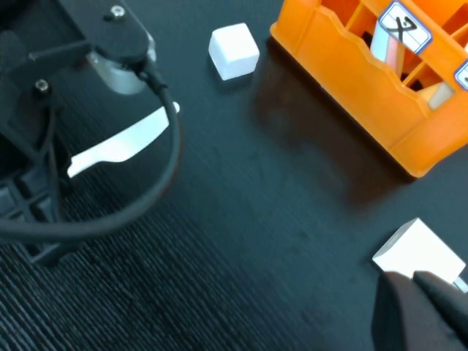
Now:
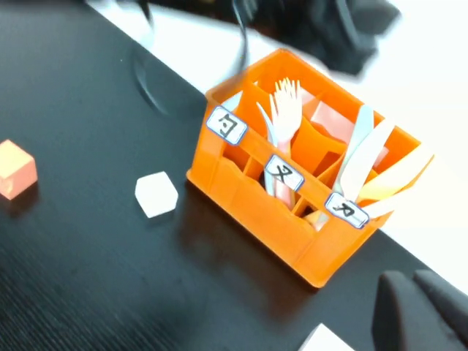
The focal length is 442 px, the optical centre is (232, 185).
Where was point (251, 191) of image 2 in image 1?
[352, 52]
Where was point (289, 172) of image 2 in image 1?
[413, 26]
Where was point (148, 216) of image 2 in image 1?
[223, 79]
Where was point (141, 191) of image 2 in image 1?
[216, 47]
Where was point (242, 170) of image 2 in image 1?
[345, 23]
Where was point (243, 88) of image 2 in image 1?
out of view
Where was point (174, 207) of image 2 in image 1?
[253, 69]
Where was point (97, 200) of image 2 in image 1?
[166, 54]
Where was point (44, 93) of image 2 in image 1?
out of view
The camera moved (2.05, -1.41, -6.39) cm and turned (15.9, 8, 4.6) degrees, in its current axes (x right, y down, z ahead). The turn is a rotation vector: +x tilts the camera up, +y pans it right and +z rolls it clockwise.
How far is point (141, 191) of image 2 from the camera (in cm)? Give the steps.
Same point in image 1: (216, 47)
Lens distortion: small
Without the rotation = (216, 47) rotated by (-15.9, -8, -4.6) degrees = (149, 177)
Parallax in y = 177 - 191 = -14 px
Pixels from centre = 177 - 185 = -8 px
Depth = (focal length * move down - pixels from centre * move ahead) / parallax = (442 * (-1.41) - (-8) * (-6.39)) / (-14) = (-623.22 - 51.12) / (-14) = -674.34 / (-14) = 48.2 cm
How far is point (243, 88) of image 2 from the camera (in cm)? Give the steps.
Same point in image 1: out of view, so can't triangulate
Depth by eye: about 46.8 cm
